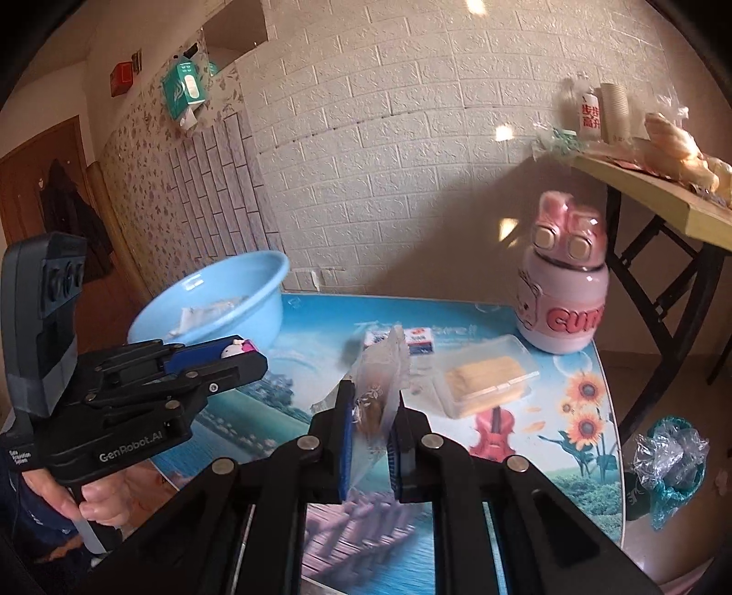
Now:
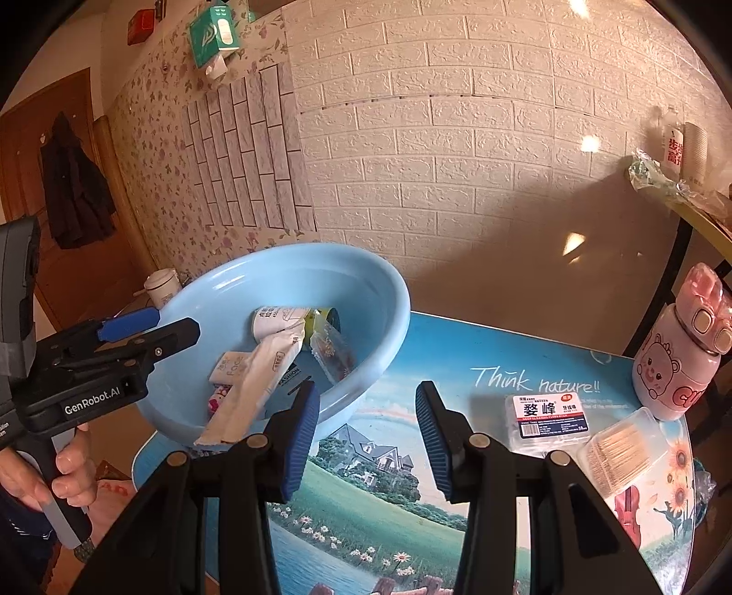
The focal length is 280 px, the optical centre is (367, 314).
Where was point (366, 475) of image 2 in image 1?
[263, 392]
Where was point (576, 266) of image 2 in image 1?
[515, 249]
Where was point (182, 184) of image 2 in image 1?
[171, 222]
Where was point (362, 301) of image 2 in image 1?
hidden
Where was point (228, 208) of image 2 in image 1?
[211, 241]
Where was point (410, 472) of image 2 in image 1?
[289, 388]
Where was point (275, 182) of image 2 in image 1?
[247, 215]
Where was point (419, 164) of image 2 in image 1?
[357, 183]
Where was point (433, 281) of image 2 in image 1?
[385, 284]
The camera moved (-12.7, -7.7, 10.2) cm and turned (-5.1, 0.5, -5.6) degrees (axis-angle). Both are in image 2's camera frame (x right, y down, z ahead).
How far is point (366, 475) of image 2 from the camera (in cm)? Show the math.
Match in image 1: (263, 392)
Lens distortion: too large to triangulate
Depth: about 19.4 cm
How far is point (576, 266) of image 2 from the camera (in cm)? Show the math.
Match in image 1: (515, 249)
Lens distortion: too large to triangulate
Depth: about 59.2 cm
